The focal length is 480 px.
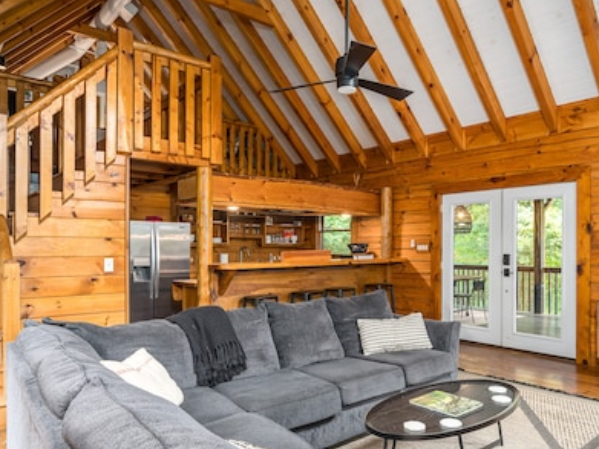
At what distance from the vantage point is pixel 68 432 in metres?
1.22

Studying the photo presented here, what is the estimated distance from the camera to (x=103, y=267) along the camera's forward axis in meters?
4.67

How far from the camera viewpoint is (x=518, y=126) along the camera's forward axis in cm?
601

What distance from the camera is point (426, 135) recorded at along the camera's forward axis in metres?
7.02

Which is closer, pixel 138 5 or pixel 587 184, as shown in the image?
pixel 587 184

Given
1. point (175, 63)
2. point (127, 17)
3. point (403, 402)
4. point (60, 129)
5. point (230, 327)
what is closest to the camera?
point (403, 402)

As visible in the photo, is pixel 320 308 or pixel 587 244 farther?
pixel 587 244

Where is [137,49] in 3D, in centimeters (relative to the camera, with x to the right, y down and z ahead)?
(-163, -175, 506)

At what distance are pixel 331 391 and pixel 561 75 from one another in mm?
4429

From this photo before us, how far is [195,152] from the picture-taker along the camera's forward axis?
5576mm

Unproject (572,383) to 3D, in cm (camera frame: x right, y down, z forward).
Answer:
(264, 154, 448)

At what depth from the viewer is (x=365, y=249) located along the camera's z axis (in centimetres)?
722

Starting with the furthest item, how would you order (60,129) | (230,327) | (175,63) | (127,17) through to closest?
1. (127,17)
2. (175,63)
3. (60,129)
4. (230,327)

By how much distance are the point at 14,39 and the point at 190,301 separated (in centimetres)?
425

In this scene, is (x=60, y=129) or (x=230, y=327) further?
(x=60, y=129)

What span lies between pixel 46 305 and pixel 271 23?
15.1 feet

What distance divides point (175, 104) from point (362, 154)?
11.5 feet

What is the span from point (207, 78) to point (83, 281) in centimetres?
263

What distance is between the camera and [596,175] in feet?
17.3

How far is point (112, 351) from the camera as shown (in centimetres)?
283

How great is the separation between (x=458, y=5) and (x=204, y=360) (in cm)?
445

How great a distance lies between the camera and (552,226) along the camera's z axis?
18.9 feet

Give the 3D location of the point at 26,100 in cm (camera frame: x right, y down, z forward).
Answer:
(-353, -160, 655)
